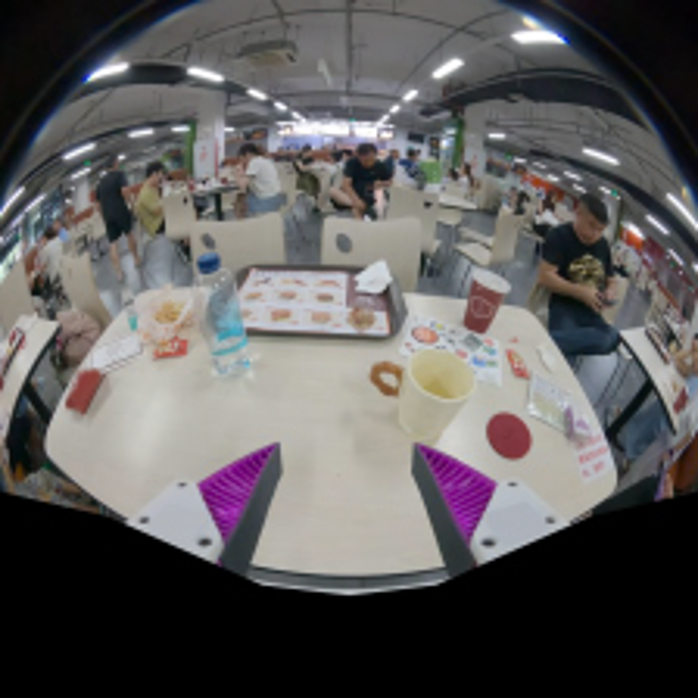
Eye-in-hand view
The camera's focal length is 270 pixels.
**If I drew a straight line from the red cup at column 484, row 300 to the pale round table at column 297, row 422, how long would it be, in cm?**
I'd say 43.1 cm.

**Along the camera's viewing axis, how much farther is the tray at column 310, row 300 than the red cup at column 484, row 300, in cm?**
8.8 cm.

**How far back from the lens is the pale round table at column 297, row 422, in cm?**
37.6 cm.

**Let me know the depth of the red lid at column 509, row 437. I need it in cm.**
The depth is 36.4 cm.

